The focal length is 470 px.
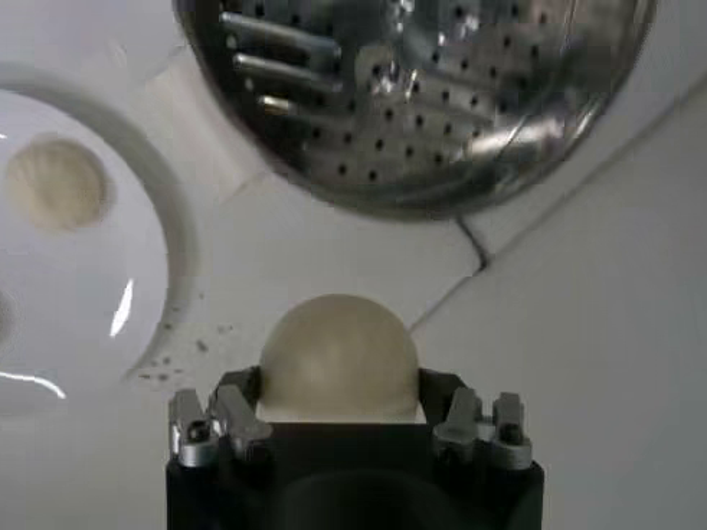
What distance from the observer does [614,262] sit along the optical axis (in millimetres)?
610

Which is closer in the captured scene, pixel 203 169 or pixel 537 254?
pixel 203 169

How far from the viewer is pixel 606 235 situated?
1.974 feet

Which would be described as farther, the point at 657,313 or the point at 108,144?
the point at 657,313

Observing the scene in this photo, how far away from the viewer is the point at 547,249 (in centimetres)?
58.8

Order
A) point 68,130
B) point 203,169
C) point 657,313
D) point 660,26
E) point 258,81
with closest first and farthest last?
1. point 258,81
2. point 68,130
3. point 203,169
4. point 660,26
5. point 657,313

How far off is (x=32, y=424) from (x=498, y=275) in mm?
565

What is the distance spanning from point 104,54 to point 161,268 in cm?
20.7

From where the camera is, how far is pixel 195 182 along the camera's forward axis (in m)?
0.469

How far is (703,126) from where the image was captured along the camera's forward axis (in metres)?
0.605

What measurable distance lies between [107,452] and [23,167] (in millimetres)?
333

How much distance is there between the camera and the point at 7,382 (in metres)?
0.472

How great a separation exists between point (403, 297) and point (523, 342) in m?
0.167

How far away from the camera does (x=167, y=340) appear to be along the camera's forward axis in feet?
1.672

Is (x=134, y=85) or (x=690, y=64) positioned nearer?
(x=134, y=85)

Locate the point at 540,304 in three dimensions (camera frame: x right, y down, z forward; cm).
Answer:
(23.1, 4.9, 60.3)

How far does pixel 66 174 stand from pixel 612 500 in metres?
0.867

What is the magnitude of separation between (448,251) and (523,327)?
5.59 inches

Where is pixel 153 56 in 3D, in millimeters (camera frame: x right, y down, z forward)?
(-188, -195, 427)

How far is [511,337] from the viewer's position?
0.601 metres

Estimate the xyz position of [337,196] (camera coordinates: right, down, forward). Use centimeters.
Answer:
(-1.3, -5.2, 36.1)

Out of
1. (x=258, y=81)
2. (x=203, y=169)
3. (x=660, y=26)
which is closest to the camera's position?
(x=258, y=81)

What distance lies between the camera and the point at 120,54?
41.9 cm
